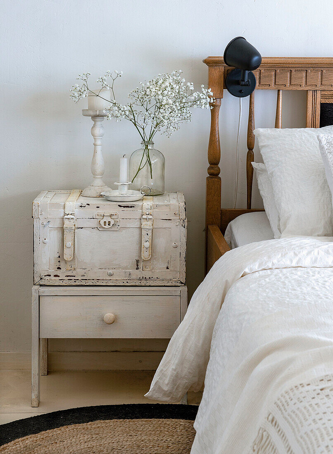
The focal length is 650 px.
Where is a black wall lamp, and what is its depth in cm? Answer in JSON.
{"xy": [242, 66], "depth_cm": 194.7}
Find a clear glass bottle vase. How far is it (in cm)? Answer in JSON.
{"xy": [147, 169], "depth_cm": 207.6}
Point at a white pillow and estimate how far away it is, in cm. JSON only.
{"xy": [267, 197], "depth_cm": 198.1}
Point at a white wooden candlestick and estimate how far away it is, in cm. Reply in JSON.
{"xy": [97, 154], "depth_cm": 207.8}
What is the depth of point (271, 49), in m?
2.16
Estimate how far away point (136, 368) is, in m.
2.27
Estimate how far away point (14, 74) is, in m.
2.13
